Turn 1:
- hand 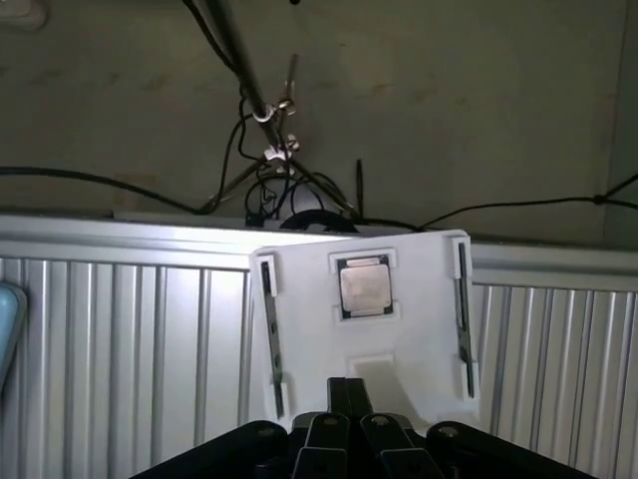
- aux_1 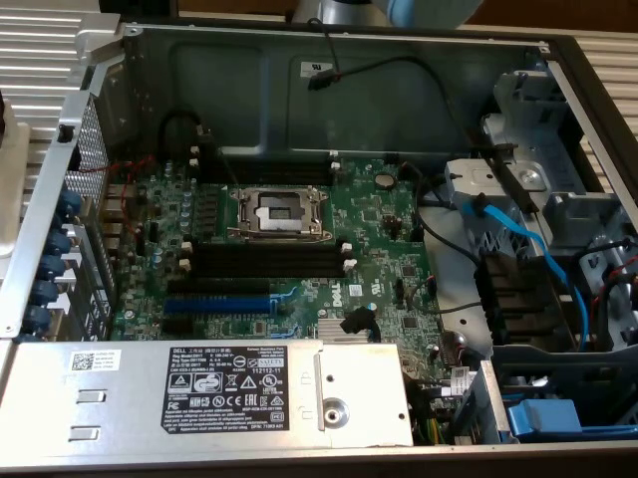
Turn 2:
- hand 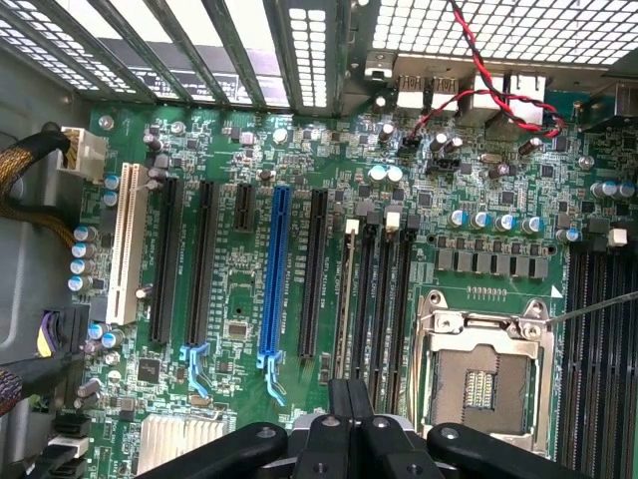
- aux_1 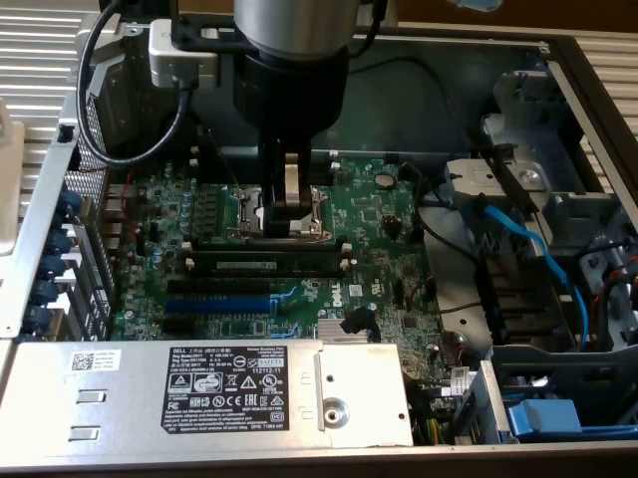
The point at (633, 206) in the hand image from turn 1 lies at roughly 114.9 centimeters from the camera.
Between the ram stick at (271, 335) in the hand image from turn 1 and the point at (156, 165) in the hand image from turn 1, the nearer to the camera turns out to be the ram stick at (271, 335) in the hand image from turn 1.
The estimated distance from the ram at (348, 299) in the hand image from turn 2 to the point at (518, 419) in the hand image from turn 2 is 11.3 centimeters.
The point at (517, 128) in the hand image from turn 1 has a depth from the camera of 122.7 centimeters.
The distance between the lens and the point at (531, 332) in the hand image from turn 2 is 21.0 centimeters.
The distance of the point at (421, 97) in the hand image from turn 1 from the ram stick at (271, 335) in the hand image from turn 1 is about 108.9 centimeters.
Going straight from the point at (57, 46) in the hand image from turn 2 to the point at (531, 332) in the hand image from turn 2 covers 26.6 centimeters.
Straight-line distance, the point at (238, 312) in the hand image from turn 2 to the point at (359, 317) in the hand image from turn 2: 6.7 centimeters.
